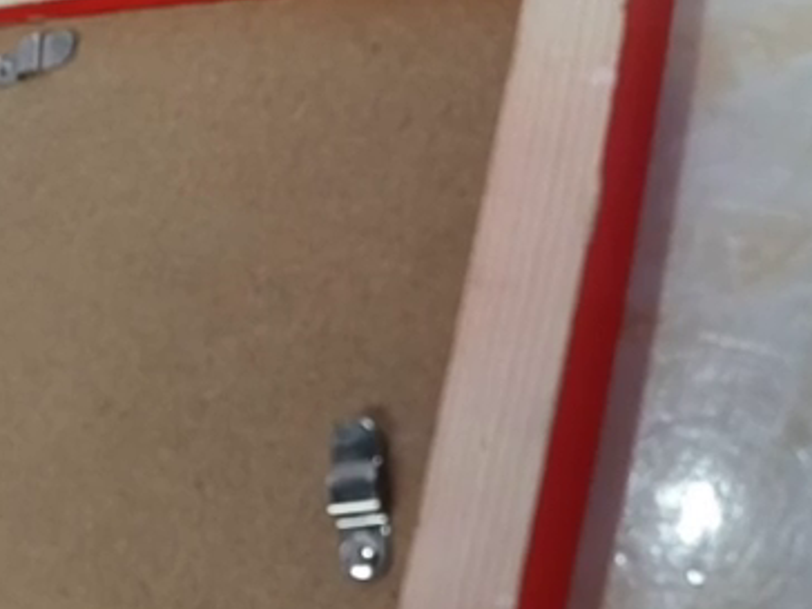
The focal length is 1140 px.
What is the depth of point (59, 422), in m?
0.194
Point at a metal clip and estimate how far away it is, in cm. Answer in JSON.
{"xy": [358, 496], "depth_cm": 16.2}
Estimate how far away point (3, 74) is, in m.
0.219
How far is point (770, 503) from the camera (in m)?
0.146
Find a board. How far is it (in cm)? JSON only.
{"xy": [14, 469], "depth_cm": 19.7}
